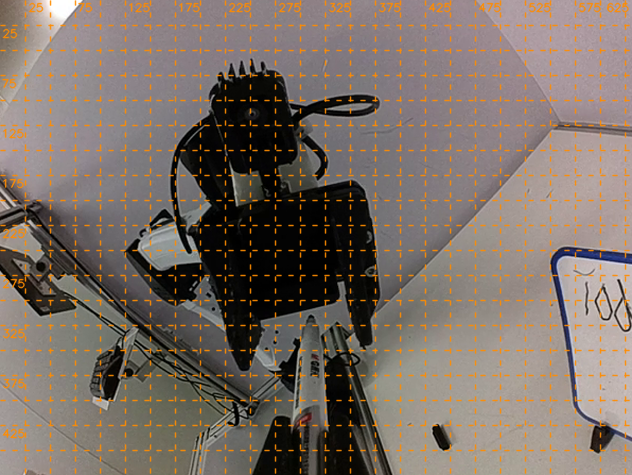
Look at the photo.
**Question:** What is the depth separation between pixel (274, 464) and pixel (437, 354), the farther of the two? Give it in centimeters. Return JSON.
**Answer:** {"answer_cm": 49.8}

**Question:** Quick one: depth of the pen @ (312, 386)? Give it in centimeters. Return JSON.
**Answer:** {"answer_cm": 11.0}

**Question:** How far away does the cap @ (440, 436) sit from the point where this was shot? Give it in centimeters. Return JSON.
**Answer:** {"answer_cm": 43.1}

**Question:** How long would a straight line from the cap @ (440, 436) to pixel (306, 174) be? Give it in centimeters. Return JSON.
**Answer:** {"answer_cm": 41.4}

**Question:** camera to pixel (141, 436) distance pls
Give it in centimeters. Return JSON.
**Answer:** {"answer_cm": 123.8}

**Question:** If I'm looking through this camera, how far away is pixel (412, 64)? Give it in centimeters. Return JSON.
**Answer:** {"answer_cm": 69.4}

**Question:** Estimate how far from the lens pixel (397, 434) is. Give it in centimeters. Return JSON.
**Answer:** {"answer_cm": 49.8}

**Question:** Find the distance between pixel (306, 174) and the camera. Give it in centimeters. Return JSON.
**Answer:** {"answer_cm": 21.9}

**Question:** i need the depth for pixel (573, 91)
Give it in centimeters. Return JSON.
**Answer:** {"answer_cm": 62.3}

